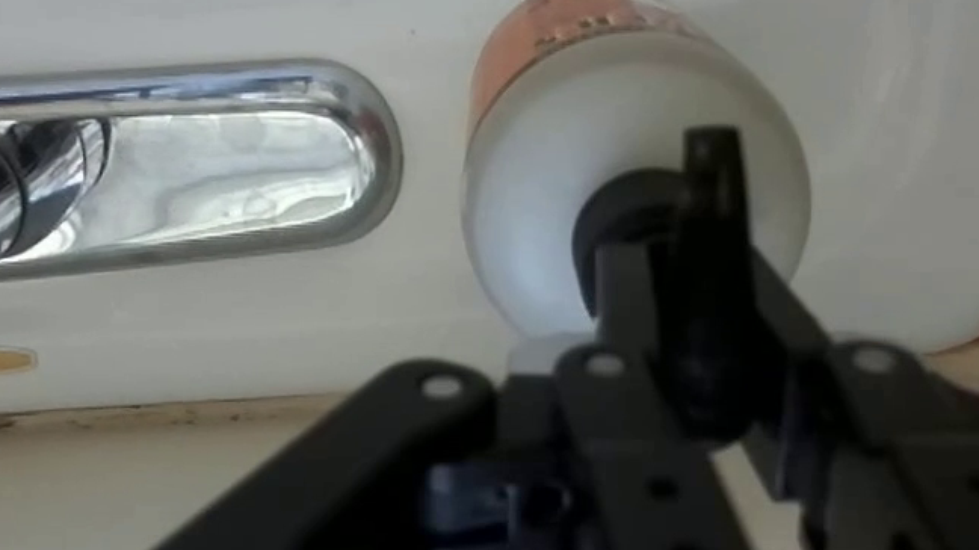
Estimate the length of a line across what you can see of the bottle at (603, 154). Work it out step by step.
Actual size: about 5.9 cm
Edges: (462, 203), (774, 97)
Size in the image = sqrt((774 - 462)^2 + (203 - 97)^2) = 330 px
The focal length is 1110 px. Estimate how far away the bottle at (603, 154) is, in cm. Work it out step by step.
Depth = focal length * actual size / size in the image = 1110 * 5.9 / 330 = 19.8 cm
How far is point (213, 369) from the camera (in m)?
0.34
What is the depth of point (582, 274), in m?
0.17
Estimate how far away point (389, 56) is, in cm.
31.5
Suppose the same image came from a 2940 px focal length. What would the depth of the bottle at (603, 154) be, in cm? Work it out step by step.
Depth = focal length * actual size / size in the image = 2940 * 5.9 / 330 = 52.6 cm
